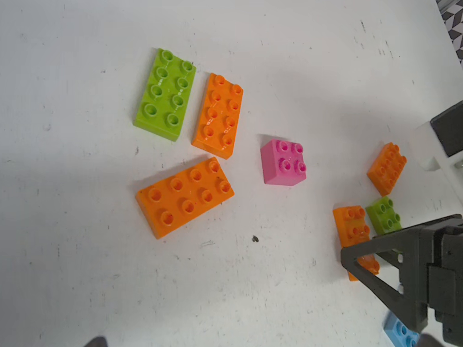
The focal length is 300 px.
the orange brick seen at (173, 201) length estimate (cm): 6.4
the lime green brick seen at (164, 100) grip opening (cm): 3.2
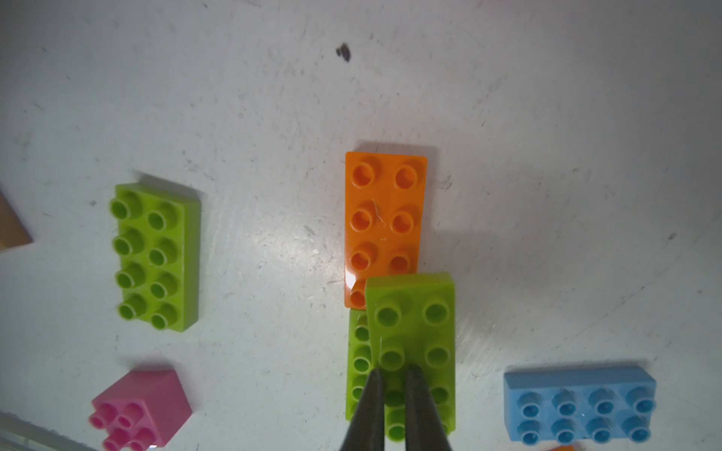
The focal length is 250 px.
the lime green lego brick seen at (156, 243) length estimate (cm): 6.1
